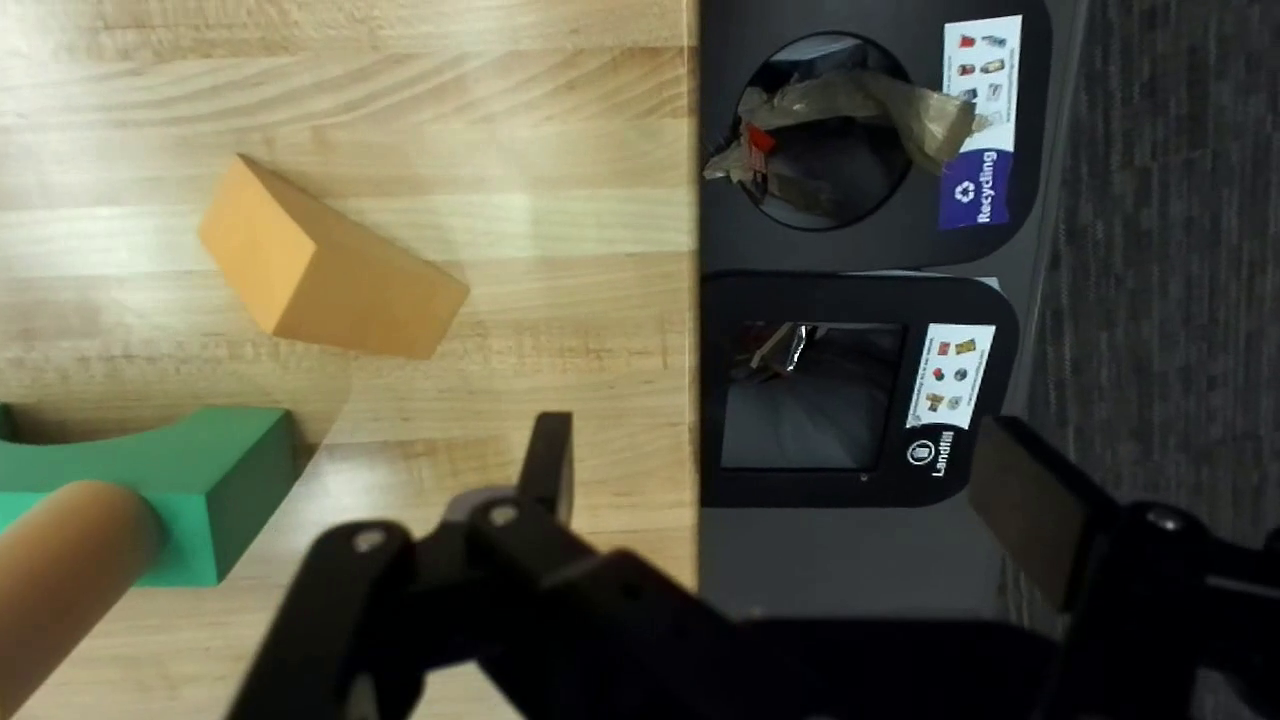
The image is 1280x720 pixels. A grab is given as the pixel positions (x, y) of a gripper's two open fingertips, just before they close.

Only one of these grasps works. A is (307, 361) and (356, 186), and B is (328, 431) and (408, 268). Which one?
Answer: A

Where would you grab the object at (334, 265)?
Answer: [[275, 350], [370, 187]]

